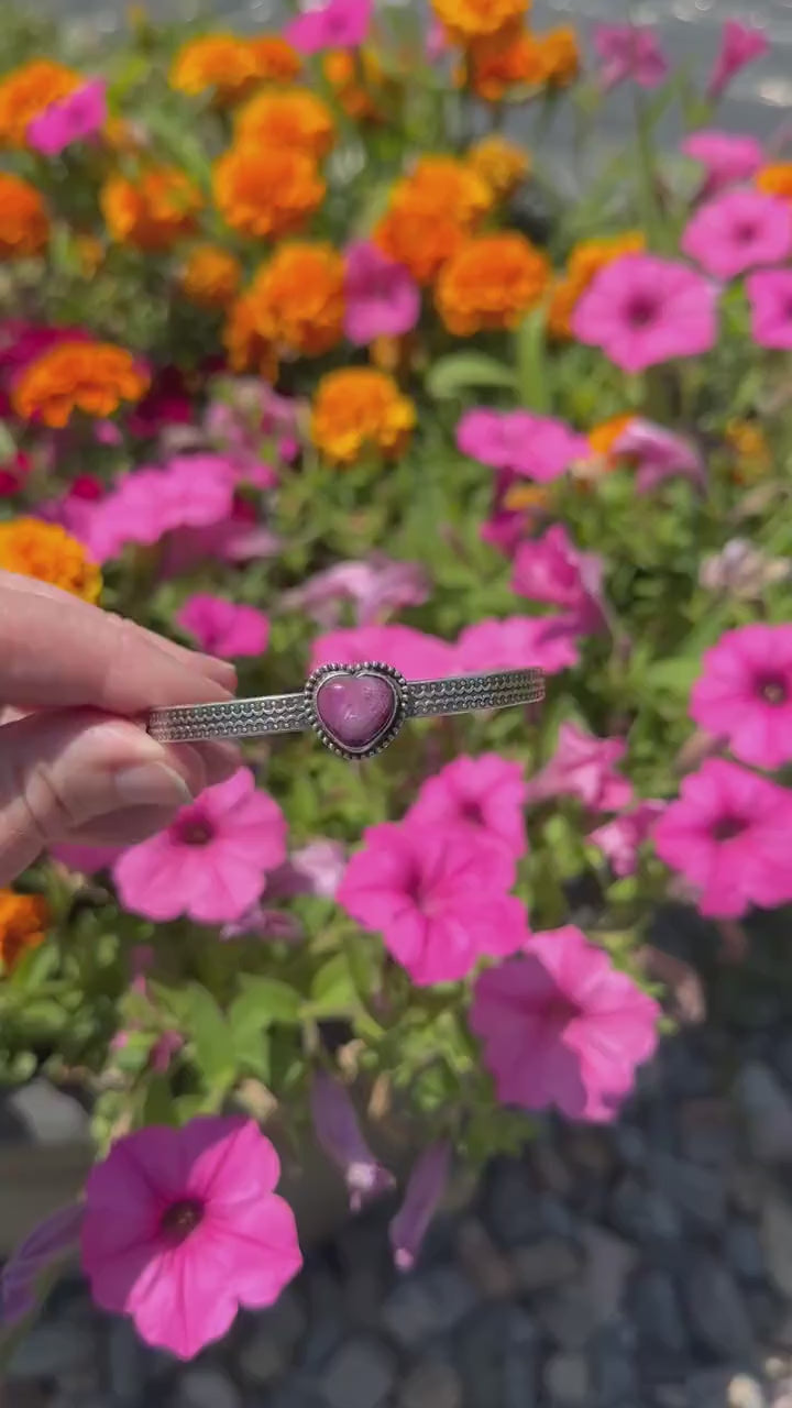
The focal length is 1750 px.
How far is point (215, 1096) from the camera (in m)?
0.310
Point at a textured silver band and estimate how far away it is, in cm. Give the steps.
Position in the image: (304, 713)
Endpoints: (149, 727), (542, 684)
Size in pixels = √((542 - 149)² + (727 - 684)²) = 395 px
Actual size ≈ 6.0 cm
Distance = focal length · actual size / size in pixels = 1750 · 6.0 / 395 = 26.6 cm
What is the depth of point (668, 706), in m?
0.378
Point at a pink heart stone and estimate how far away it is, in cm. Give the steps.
Position in the image: (355, 708)
Endpoints: (319, 718), (397, 697)
Size in pixels = √((397 - 319)² + (718 - 697)²) = 81 px
Actual size ≈ 1.2 cm
Distance = focal length · actual size / size in pixels = 1750 · 1.2 / 81 = 25.9 cm
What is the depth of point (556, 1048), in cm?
29.7
